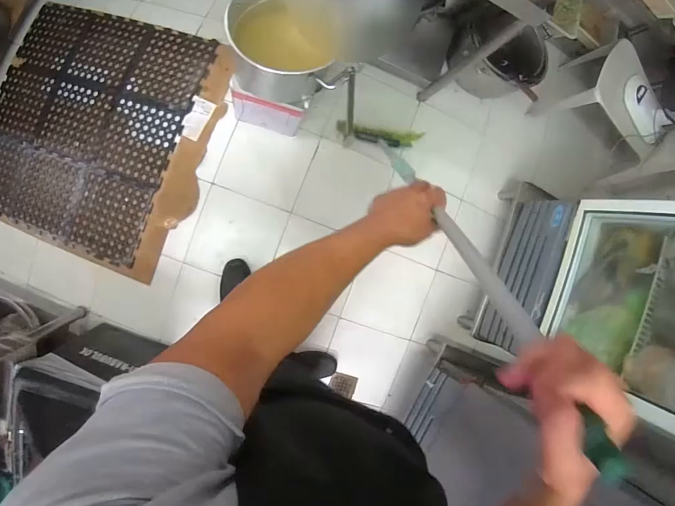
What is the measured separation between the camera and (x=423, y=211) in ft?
1.939

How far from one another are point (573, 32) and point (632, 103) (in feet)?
1.473

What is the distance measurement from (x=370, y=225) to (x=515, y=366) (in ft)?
0.981

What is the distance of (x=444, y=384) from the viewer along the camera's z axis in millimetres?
1202

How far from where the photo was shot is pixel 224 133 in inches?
55.47

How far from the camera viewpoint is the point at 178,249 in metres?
1.399

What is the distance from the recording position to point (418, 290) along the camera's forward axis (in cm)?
160.8

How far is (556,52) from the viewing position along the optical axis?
1.601 metres

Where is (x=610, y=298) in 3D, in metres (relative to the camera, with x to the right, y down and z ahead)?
(0.820, 0.125, 1.020)

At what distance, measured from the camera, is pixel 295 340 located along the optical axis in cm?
40.1

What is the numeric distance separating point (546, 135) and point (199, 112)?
1.494 metres

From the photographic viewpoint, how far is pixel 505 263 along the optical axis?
1361 mm

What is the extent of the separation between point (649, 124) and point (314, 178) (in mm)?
1403

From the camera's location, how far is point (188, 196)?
1395mm

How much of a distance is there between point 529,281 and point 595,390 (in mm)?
1126

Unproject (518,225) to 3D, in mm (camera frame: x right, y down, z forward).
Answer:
(665, -107, 1394)

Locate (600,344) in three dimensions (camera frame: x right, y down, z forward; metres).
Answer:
(0.791, 0.263, 1.016)

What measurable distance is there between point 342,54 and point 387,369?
123.0 cm
